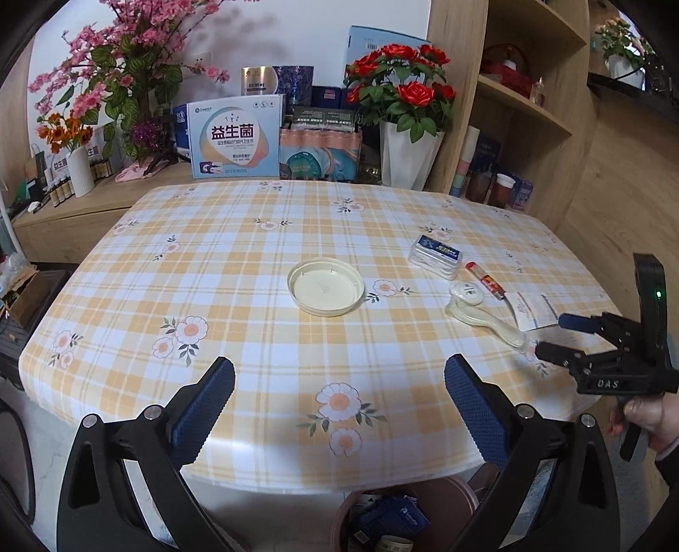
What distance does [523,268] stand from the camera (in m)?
0.42

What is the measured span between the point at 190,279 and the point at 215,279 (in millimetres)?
36

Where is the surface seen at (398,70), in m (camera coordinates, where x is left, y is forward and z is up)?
(-0.130, 0.413, 0.453)

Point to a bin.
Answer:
(408, 510)

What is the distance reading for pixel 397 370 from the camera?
0.805 ft

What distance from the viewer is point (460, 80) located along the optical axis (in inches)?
18.11

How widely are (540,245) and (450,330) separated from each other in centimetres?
47.5

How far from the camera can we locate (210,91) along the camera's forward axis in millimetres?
684

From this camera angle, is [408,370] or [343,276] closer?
[408,370]

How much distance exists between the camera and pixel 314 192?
53.8 centimetres

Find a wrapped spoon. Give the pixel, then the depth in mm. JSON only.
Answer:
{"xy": [488, 321], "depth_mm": 288}

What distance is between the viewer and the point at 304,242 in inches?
15.41

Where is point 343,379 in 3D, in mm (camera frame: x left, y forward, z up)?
(-5, 233, -91)

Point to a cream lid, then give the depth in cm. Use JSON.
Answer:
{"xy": [326, 286], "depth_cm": 32.2}

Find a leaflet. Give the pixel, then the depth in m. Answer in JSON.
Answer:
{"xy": [533, 312], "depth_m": 0.310}

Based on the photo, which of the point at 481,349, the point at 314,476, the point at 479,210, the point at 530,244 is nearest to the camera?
the point at 314,476

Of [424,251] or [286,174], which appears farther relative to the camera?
[286,174]

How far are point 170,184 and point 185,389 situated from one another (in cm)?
77.4

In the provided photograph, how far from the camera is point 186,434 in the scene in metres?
0.06

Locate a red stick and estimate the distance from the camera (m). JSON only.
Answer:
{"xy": [486, 281], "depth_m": 0.359}

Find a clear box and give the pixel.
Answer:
(435, 257)

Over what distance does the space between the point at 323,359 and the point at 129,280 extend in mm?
299

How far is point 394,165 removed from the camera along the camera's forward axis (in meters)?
0.62
